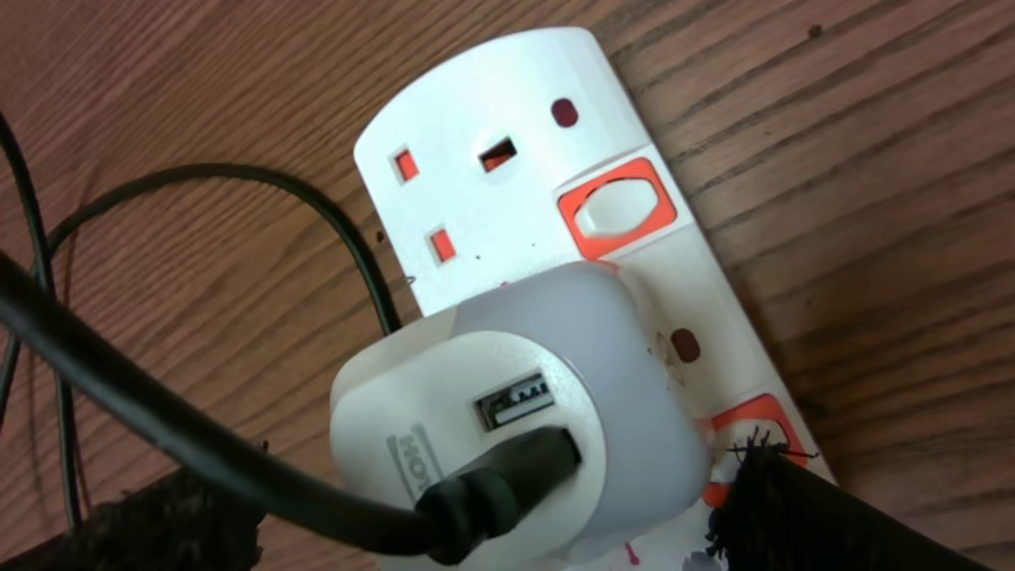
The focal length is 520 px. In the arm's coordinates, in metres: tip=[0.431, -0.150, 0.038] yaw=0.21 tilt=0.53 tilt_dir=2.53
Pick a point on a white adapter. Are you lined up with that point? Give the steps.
White adapter: pixel (524, 403)
Spot straight below the gripper: (569, 404)
Gap right in the image ≈ 0.009 m (measured in the arm's xy plane; from this camera angle, the point appears left of the landing spot)
Gap up in the image ≈ 0.017 m
Image right, in the arm's axes = (cos(yaw), sin(yaw)) = (cos(0.21), sin(0.21)) = (0.978, 0.208)
Image up, in the arm's axes = (-sin(yaw), cos(yaw)) = (-0.208, 0.978)
Move = gap right × image right + gap up × image up = 0.009 × (0.978, 0.208) + 0.017 × (-0.208, 0.978) = (0.005, 0.018) m
Goal = tip + move = (0.431, -0.150) + (0.005, 0.018) = (0.436, -0.132) m
Length of the move = √(0.005² + 0.018²) = 0.019 m
Lined up (within 0.02 m)? 0.019 < 0.02, so yes
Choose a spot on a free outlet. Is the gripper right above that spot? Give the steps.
Free outlet: pixel (474, 181)
Spot straight below the gripper: (569, 404)
Gap right in the image ≈ -0.016 m
Gap up in the image ≈ 0.058 m
Image right, in the arm's axes = (cos(yaw), sin(yaw)) = (cos(0.21), sin(0.21)) = (0.978, 0.208)
Image up, in the arm's axes = (-sin(yaw), cos(yaw)) = (-0.208, 0.978)
Move = gap right × image right + gap up × image up = -0.016 × (0.978, 0.208) + 0.058 × (-0.208, 0.978) = (-0.028, 0.053) m
Goal = tip + move = (0.431, -0.150) + (-0.028, 0.053) = (0.403, -0.097) m
Length of the move = √((-0.028)² + 0.053²) = 0.060 m
Lined up (within 0.02 m)? 0.060 ≥ 0.02, so no
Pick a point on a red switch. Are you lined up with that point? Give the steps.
Red switch: pixel (743, 432)
Spot straight below the gripper: (569, 404)
Gap right in the image ≈ 0.041 m
Gap up in the image ≈ 0.006 m (measured in the arm's xy plane; from this camera angle, the point appears below the landing spot)
Image right, in the arm's axes = (cos(yaw), sin(yaw)) = (cos(0.21), sin(0.21)) = (0.978, 0.208)
Image up, in the arm's axes = (-sin(yaw), cos(yaw)) = (-0.208, 0.978)
Move = gap right × image right + gap up × image up = 0.041 × (0.978, 0.208) + 0.006 × (-0.208, 0.978) = (0.039, 0.014) m
Goal = tip + move = (0.431, -0.150) + (0.039, 0.014) = (0.470, -0.136) m
Length of the move = √(0.039² + 0.014²) = 0.041 m
Lined up (within 0.02 m)? 0.041 ≥ 0.02, so no
